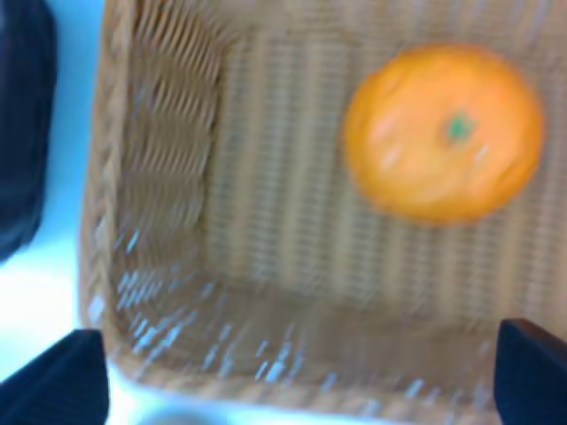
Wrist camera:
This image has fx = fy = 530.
How far forward along the gripper's axis does the tan basket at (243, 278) sit relative to the gripper's fingertips, in inches?
=> about 4.9 inches
How far forward along the gripper's axis does the reddish-orange fruit sit relative to the gripper's fingertips, in inches?
=> about 3.7 inches
how much left or right till im lined up with the tan basket
Answer in inches.
=> left 0.9 inches
The reddish-orange fruit sideways from the fingers: how far, in inches?
=> right 2.2 inches
Operator here: in the gripper camera, should I jog up or down to aim at the reddish-orange fruit?
=> up
